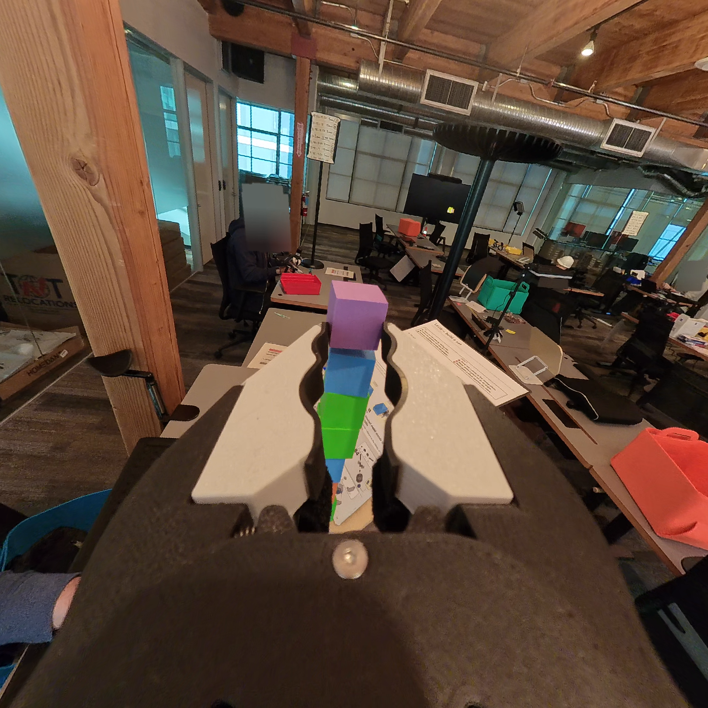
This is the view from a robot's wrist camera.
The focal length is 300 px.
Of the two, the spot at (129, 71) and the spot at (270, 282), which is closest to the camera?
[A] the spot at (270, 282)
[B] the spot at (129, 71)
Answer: B
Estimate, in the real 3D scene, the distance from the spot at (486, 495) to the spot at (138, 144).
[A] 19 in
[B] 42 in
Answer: B
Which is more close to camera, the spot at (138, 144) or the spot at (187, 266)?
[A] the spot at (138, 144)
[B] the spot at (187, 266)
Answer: A
